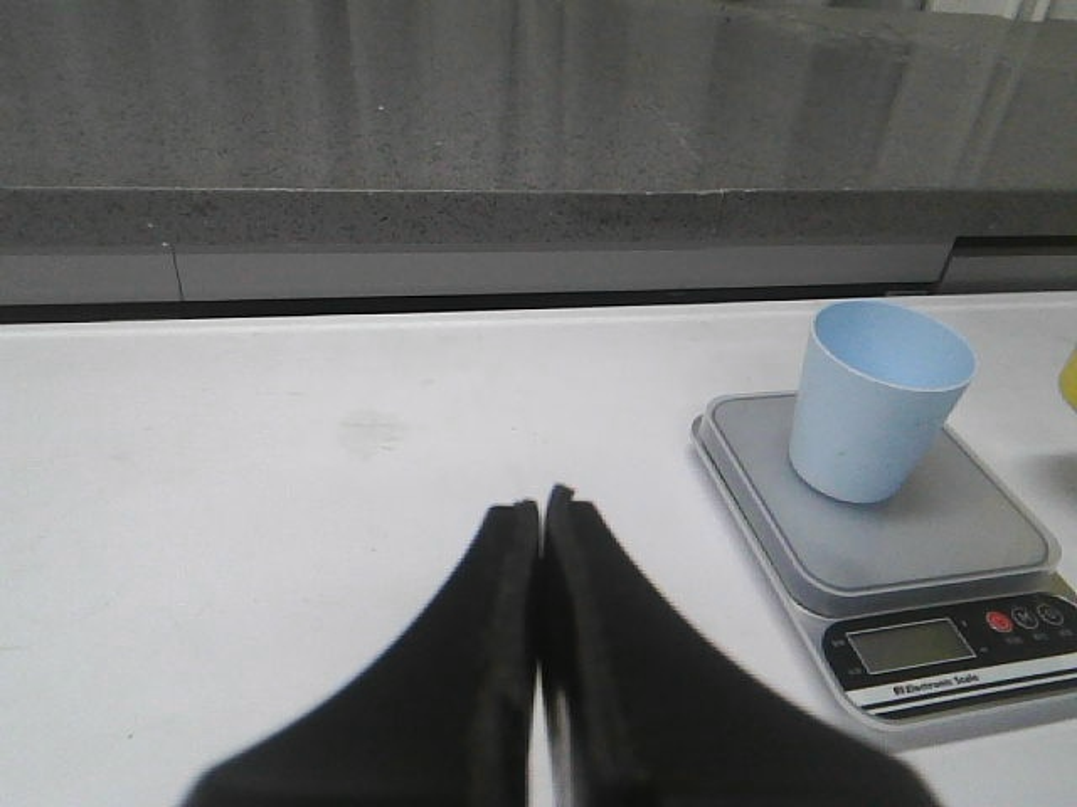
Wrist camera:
How long is it, the light blue cup at (x=859, y=441) in centimeters? ~9.9 cm
Depth estimate for the scale at (x=929, y=604), please. Use centimeters. ~38.6 cm
What's the spatial distance between the light blue cup at (x=859, y=441) and the scale at (x=929, y=604) in centimeters? ~8.2 cm
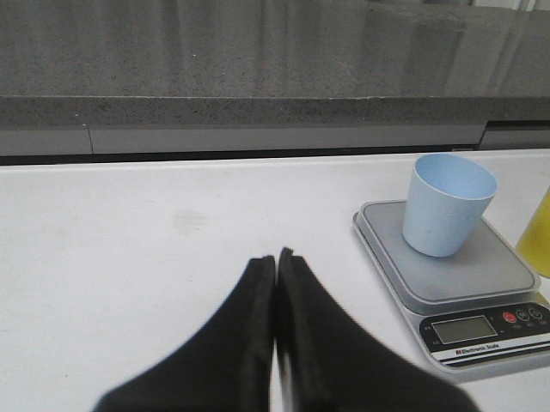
Depth estimate for the yellow seasoning bottle at (x=534, y=245), please. Use centimeters. ~46.0 cm
What's the spatial distance between the light blue cup at (x=455, y=175) and the yellow seasoning bottle at (x=534, y=245) in centimeters? ~13.6 cm
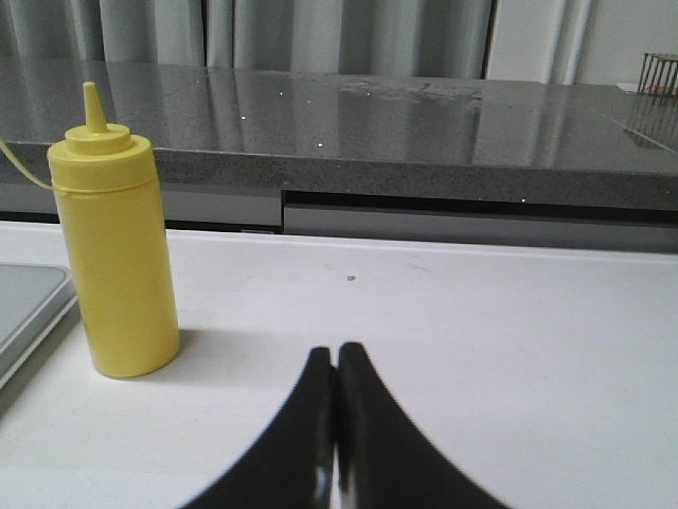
Depth estimate for the yellow seasoning bottle at (x=104, y=174), please. Use centimeters. ~30.6 cm
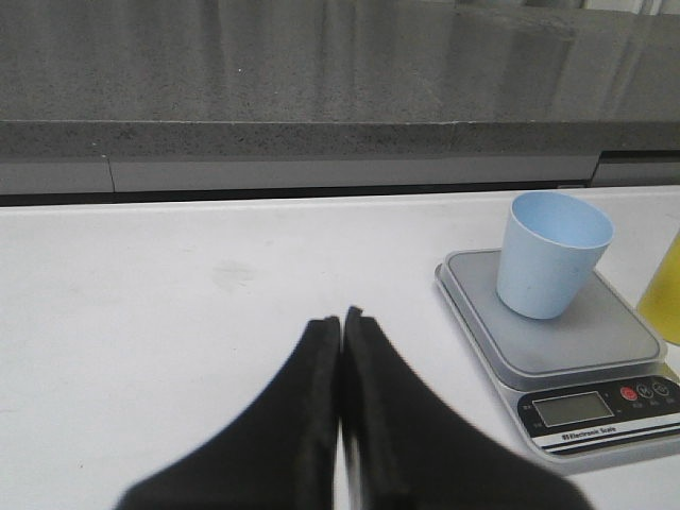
Depth estimate for the light blue cup at (x=532, y=276), please. Use centimeters. ~39.0 cm
